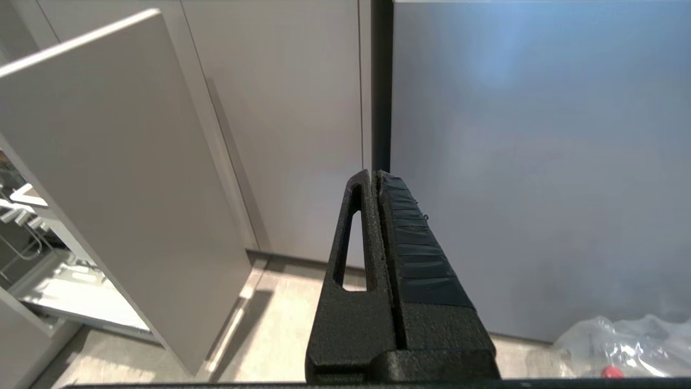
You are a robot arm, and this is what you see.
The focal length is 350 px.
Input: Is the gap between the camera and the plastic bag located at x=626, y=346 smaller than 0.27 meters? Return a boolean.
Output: False
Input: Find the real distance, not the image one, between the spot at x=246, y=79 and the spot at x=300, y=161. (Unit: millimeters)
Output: About 193 millimeters.
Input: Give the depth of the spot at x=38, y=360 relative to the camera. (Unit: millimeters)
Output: About 810 millimeters.
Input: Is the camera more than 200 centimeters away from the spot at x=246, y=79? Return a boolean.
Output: False
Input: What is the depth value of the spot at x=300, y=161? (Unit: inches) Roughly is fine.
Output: About 29 inches.
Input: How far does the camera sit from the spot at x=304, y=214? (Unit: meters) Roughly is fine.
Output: About 0.85 meters.
